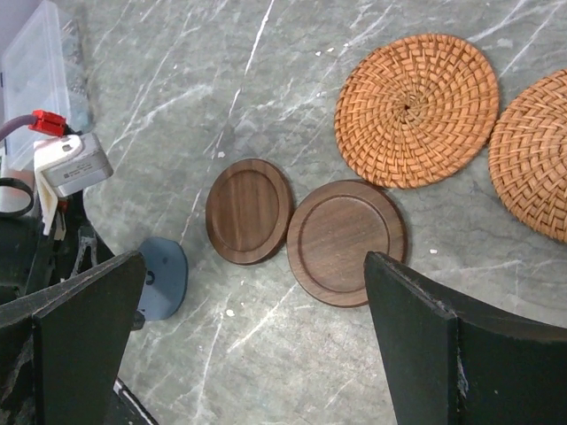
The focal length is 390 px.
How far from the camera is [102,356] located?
0.111 meters

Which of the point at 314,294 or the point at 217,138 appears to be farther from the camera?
the point at 217,138

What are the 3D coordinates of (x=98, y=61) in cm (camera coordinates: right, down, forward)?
(-24.2, -19.8, 49.0)

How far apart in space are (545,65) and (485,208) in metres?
0.089

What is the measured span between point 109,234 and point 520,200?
39.5cm

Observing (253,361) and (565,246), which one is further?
(253,361)

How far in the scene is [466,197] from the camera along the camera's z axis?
9.51 inches

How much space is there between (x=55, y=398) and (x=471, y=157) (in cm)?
23.8

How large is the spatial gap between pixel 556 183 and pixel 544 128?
1.26 inches

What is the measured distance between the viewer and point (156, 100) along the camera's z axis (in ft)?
1.366

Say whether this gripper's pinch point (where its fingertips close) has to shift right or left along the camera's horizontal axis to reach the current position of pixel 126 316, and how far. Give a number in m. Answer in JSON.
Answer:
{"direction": "left", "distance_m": 0.042}

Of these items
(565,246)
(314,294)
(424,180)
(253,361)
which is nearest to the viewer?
(565,246)

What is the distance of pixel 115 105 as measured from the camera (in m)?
0.458

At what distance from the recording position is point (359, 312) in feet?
0.878

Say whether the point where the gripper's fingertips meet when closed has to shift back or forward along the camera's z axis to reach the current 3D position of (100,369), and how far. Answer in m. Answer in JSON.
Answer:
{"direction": "back", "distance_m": 0.039}

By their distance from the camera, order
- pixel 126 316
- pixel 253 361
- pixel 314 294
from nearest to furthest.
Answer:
pixel 126 316 < pixel 314 294 < pixel 253 361

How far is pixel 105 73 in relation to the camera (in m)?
0.478

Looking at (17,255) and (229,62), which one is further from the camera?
(229,62)

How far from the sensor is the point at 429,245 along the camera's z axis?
249 millimetres

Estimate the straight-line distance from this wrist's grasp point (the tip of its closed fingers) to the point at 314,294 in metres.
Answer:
0.141

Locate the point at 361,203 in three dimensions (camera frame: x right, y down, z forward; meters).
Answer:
(0.054, -0.006, 0.270)

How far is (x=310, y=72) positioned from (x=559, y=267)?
0.218 meters

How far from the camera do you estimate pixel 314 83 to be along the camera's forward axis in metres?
0.311

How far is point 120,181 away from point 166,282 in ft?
0.470

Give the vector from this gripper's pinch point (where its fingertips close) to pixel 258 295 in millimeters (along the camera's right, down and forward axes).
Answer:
(-9, 50, 165)

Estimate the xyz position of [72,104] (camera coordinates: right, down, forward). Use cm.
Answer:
(-25.9, -13.3, 45.7)

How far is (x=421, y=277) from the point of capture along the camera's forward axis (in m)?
0.111
